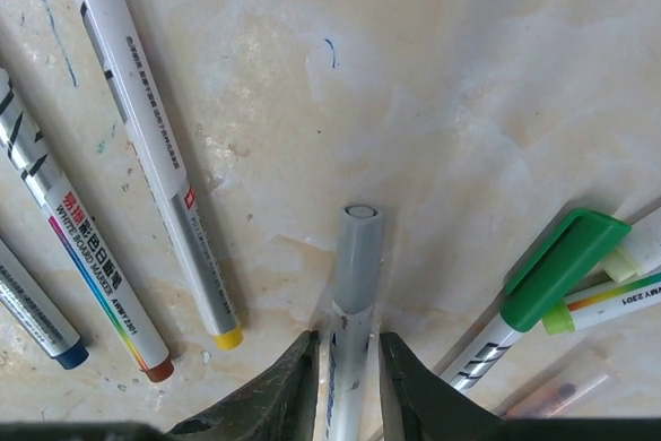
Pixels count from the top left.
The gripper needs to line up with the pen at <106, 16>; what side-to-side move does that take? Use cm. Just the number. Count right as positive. -5.2
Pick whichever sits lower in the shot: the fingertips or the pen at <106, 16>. the fingertips
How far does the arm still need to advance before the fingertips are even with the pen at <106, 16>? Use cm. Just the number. 2.4
